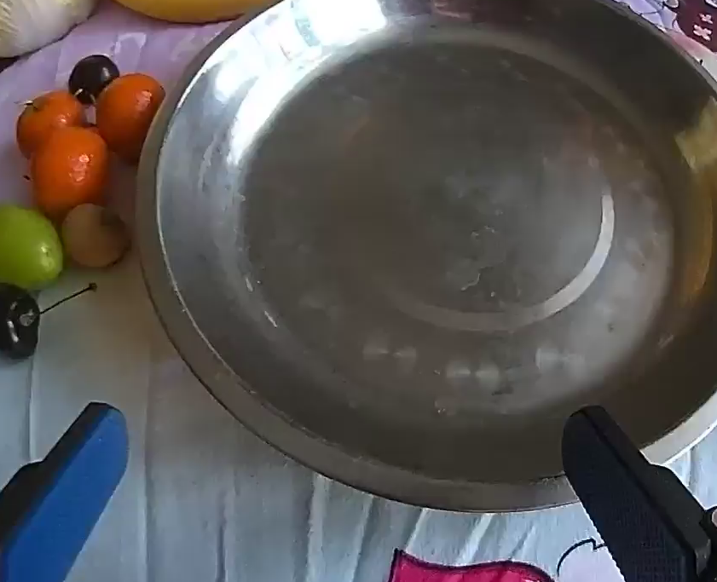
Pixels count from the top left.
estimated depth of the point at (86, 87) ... 8.8 in
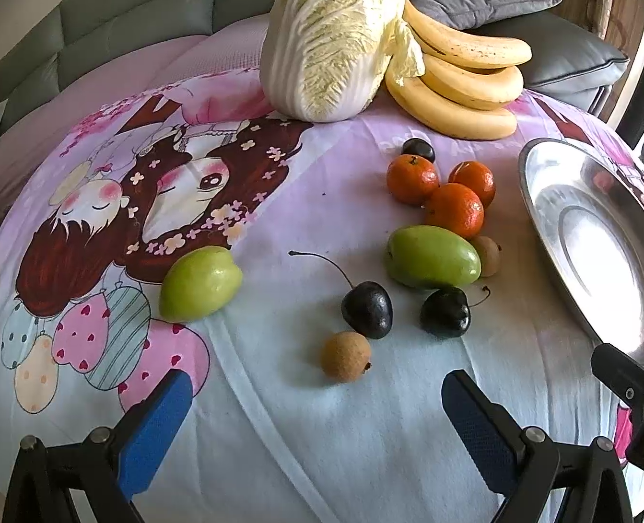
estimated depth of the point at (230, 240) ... 7.6 in
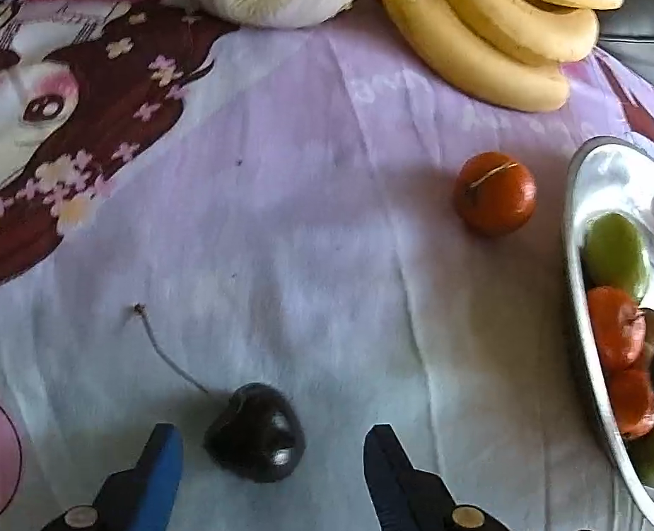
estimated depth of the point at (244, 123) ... 7.0 in
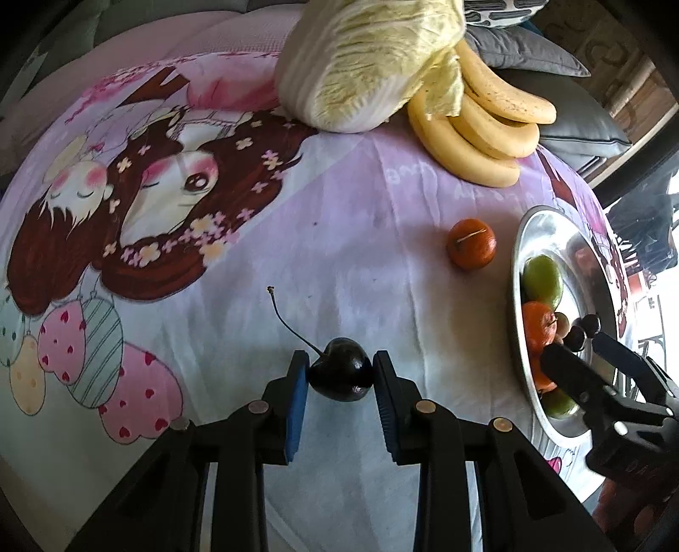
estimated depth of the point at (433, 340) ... 6.2 in
